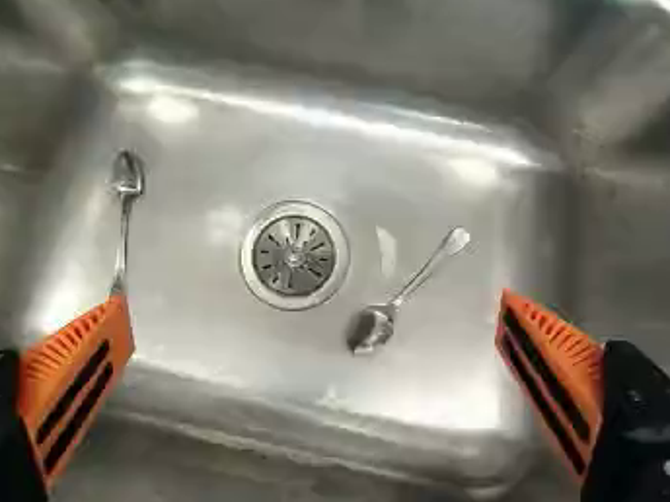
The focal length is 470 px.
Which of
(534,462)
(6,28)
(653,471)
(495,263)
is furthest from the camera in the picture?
(495,263)

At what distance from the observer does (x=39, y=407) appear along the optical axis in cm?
12.4

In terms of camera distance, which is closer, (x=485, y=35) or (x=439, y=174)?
(x=485, y=35)

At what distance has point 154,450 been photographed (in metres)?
0.400

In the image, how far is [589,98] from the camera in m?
0.408

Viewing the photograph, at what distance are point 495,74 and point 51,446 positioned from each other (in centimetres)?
43.1

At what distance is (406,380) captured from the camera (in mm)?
476

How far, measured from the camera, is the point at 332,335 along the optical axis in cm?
48.0

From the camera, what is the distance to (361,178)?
0.499 meters

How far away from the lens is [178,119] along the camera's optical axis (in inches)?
19.12

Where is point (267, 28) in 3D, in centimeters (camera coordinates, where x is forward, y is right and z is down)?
(40.9, -6.3, -20.7)

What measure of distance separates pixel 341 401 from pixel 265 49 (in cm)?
35.1

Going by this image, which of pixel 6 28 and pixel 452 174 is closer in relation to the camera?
pixel 6 28

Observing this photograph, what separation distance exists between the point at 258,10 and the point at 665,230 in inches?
14.49

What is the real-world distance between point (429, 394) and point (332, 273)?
14.9 centimetres

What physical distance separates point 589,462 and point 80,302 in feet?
1.524

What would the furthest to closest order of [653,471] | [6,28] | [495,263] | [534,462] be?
[495,263] > [534,462] > [6,28] > [653,471]

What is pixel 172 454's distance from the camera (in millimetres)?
401

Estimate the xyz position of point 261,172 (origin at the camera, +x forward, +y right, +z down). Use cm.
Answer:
(49.3, -8.0, -8.6)

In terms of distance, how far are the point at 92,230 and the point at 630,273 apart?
1.617 feet

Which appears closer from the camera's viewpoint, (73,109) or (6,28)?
(6,28)

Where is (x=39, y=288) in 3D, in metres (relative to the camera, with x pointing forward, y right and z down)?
(0.453, -0.294, 0.037)

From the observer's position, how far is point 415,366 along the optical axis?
0.478 meters
